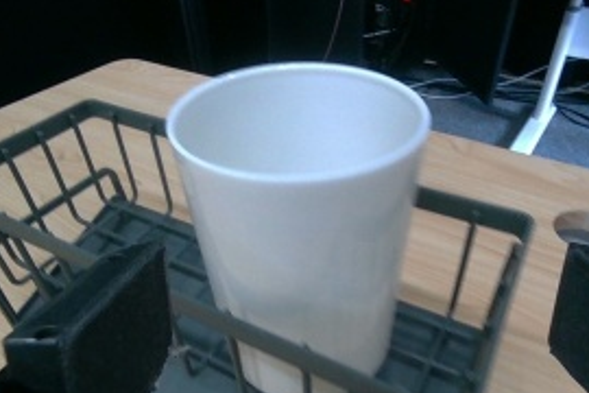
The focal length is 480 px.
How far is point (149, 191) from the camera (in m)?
0.37
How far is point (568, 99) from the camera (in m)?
1.78
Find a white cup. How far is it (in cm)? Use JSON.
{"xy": [306, 208], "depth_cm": 11.3}
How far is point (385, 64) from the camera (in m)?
1.75
